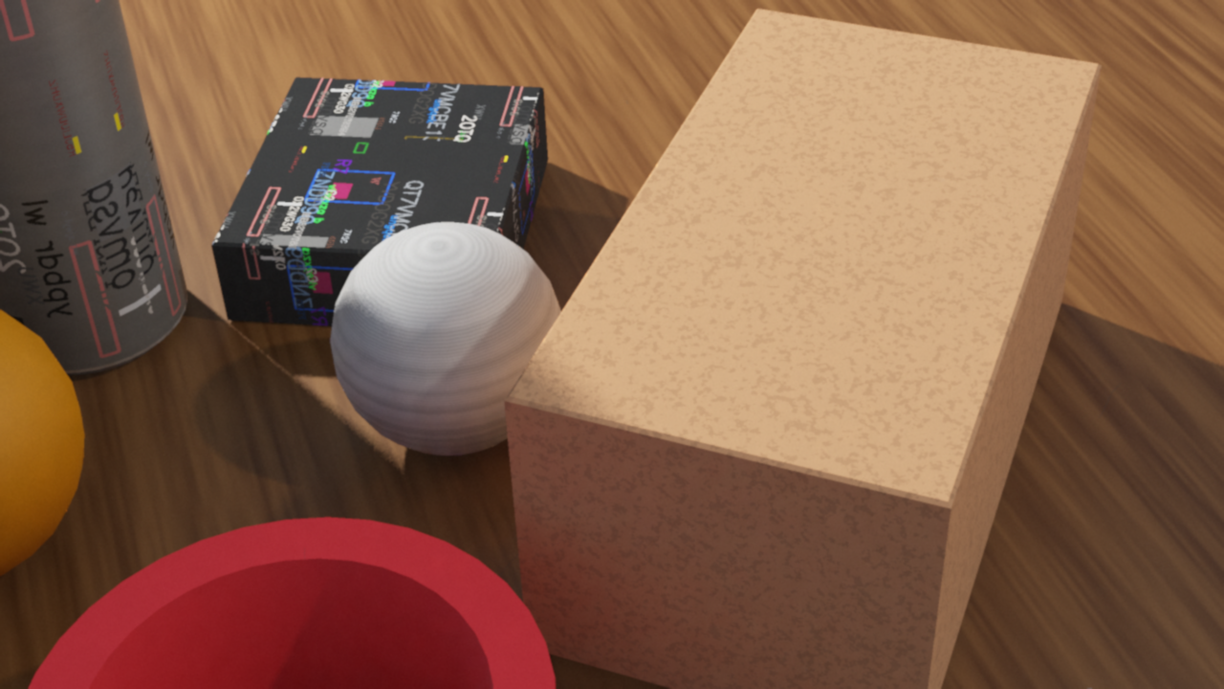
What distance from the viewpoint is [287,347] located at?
47.8 centimetres

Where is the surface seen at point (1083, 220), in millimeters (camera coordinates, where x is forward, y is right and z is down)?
(510, 136, -36)

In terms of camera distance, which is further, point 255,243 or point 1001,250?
point 255,243

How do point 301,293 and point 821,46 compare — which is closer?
point 821,46

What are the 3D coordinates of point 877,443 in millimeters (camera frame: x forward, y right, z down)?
(333, 50, 19)

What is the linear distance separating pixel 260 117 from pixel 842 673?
29.6 cm

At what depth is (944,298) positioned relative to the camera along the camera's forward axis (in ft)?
1.200

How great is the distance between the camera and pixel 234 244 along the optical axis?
0.469 meters

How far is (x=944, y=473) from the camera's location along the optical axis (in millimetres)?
326

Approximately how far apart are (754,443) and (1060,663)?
102 millimetres

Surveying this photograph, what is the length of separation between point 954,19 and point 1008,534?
24.1 centimetres

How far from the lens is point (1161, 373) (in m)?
0.458

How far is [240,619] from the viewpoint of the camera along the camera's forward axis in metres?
0.358

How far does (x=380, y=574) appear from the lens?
0.351 m

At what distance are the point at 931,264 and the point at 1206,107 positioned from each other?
22.2 cm

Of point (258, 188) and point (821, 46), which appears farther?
point (258, 188)

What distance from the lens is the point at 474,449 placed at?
1.400ft
